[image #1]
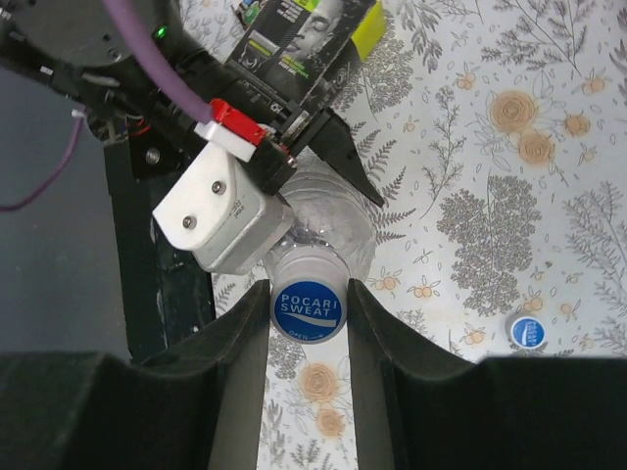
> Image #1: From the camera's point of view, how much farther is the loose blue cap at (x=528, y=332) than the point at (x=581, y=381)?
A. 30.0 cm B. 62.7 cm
A.
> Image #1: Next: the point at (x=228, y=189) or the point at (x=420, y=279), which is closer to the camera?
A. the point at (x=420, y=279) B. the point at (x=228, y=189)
B.
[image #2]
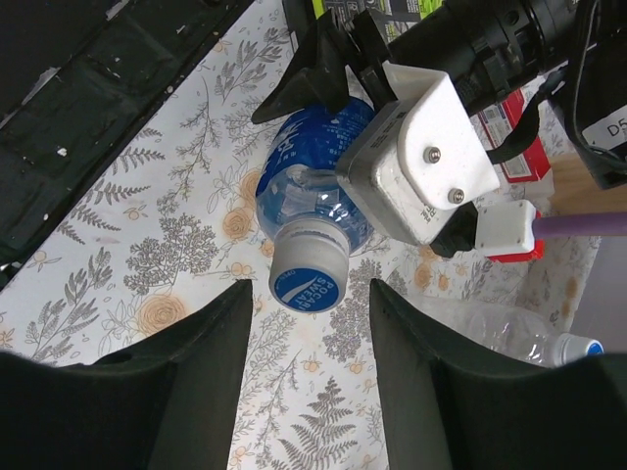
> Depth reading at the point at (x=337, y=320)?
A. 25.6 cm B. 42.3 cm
B.
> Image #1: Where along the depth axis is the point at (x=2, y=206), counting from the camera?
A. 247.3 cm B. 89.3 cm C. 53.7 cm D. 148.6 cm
C.
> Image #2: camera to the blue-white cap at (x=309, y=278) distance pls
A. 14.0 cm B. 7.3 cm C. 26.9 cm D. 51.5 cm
A.
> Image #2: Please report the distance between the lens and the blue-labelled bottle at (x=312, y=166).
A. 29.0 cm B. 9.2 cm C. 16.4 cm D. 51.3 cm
C.
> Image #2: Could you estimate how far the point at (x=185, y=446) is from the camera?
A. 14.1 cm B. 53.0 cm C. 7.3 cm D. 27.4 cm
C.
